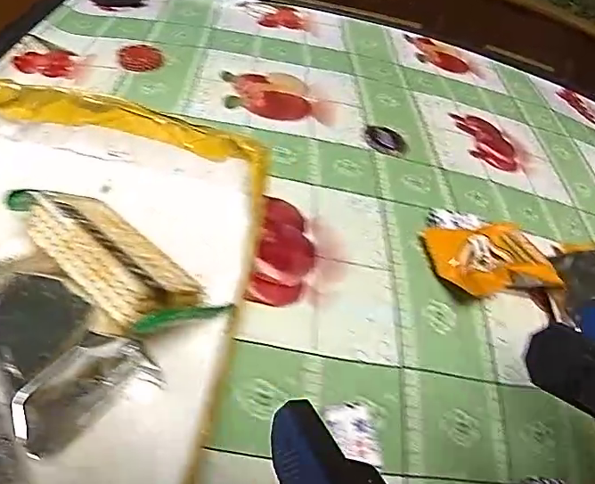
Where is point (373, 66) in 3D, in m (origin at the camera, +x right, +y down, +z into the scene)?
(0.087, -0.177, 0.547)

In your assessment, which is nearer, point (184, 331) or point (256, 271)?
point (184, 331)

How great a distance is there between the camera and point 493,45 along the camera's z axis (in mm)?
1326

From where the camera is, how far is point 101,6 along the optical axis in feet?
1.780

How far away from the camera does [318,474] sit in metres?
0.093

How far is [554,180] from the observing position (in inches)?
18.56

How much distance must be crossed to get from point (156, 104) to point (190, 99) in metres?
0.029

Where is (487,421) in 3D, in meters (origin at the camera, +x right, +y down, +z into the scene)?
(0.102, 0.086, 0.260)

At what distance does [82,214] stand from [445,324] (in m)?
0.203

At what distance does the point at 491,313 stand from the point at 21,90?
1.035 ft

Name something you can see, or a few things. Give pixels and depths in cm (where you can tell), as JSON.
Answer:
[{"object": "worktop", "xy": [408, 144], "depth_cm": 44.1}, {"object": "cracker packet", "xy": [111, 251], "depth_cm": 22.6}, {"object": "dark clear-wrapped packet", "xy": [44, 323]}]

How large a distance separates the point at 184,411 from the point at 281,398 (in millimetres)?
45

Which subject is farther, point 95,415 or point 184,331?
point 184,331

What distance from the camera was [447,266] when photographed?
0.323 m

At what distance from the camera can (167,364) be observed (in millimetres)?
234

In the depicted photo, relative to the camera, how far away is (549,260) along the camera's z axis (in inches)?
13.33

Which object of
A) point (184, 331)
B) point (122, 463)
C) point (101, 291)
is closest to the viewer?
point (122, 463)

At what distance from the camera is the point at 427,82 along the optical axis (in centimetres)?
55.5
